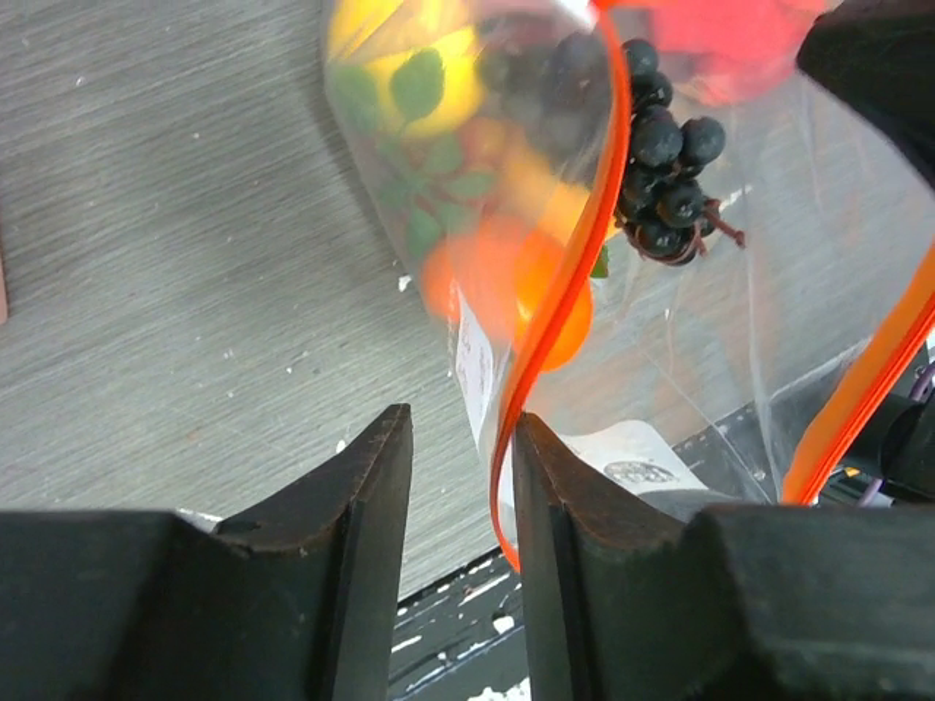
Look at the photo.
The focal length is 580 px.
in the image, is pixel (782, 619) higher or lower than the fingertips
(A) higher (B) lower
(B)
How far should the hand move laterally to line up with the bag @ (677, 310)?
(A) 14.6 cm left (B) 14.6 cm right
(B)
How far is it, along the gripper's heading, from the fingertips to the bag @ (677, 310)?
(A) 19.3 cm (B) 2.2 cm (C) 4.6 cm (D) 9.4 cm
(A)
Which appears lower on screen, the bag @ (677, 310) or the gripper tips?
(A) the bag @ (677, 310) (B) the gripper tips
(B)
